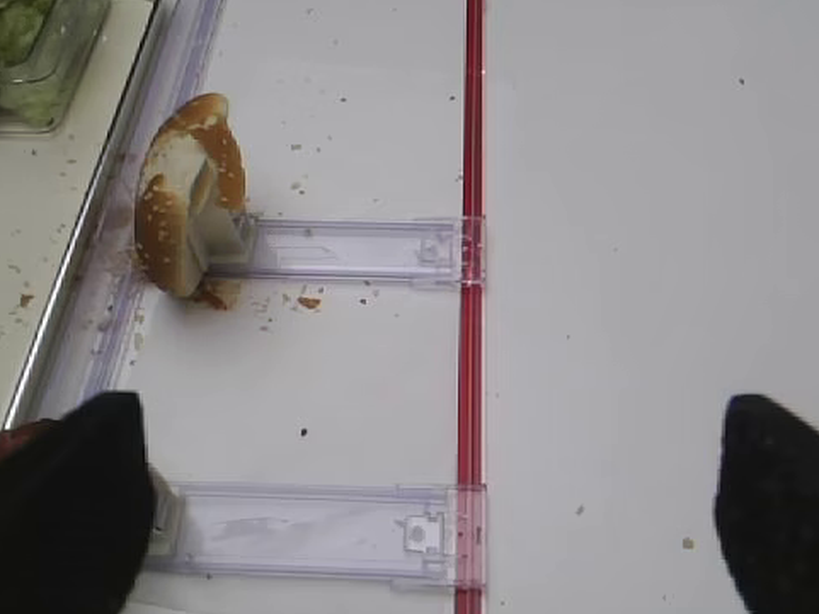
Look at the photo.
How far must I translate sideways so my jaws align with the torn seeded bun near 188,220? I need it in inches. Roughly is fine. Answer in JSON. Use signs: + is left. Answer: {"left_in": 4}
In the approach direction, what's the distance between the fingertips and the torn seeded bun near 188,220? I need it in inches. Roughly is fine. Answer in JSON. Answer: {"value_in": 9}
